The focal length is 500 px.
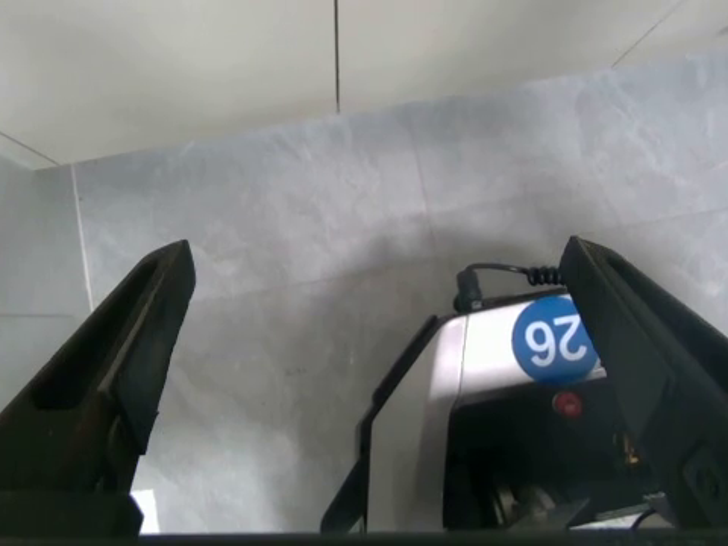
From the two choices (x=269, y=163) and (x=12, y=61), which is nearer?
(x=12, y=61)

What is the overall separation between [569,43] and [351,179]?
0.36m

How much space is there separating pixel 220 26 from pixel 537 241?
57.5cm

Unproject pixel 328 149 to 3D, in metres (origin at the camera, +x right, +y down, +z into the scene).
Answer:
(-0.059, -0.202, 0.813)

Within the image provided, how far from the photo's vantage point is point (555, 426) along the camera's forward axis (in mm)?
551

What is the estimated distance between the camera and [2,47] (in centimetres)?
43.6

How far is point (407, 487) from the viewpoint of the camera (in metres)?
0.54

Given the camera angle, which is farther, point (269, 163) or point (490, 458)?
point (269, 163)

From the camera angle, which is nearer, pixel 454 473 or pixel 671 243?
pixel 454 473

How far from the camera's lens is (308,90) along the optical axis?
64.2 cm

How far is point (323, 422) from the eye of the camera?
77.6 cm

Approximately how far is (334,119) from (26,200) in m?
0.47

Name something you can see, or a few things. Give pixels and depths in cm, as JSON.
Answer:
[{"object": "grey floor tiles", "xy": [316, 197], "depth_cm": 80.7}]

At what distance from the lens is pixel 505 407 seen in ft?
1.81

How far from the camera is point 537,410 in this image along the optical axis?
0.55 metres

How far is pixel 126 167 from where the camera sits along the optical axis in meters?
0.80

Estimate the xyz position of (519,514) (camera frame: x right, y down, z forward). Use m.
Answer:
(0.164, 0.255, 0.524)

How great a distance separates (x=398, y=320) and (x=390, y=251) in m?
0.11
